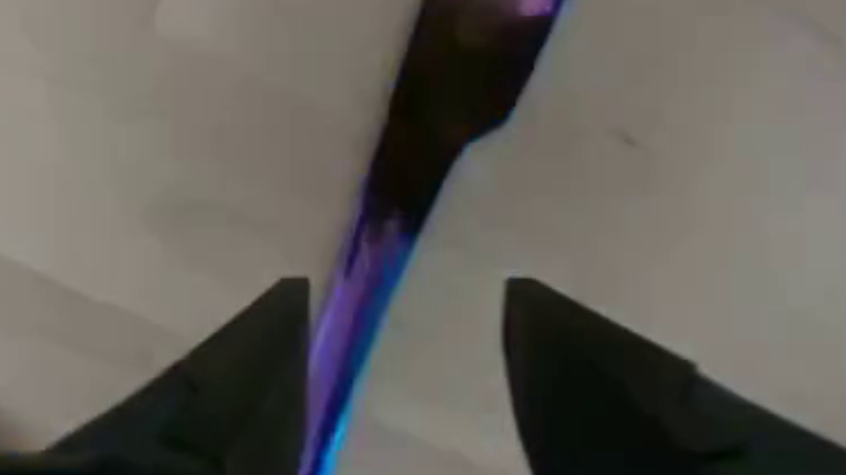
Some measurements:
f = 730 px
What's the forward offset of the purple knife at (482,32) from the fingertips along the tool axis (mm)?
12 mm
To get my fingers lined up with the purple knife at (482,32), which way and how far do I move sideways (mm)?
right by 11 mm
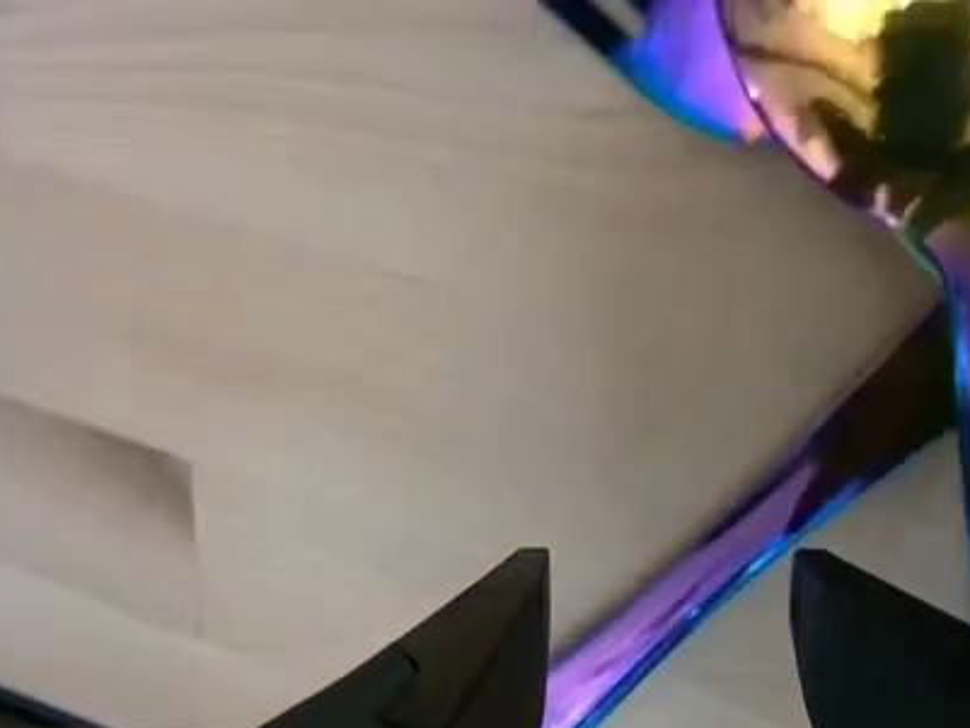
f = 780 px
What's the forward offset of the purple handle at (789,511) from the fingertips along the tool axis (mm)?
8 mm
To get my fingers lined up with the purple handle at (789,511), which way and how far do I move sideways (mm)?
right by 18 mm
